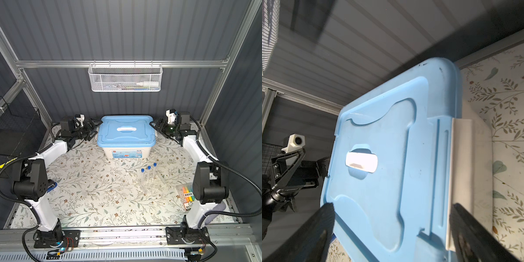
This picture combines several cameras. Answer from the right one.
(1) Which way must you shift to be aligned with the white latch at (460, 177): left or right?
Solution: Right.
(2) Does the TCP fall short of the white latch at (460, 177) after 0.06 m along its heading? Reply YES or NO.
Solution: NO.
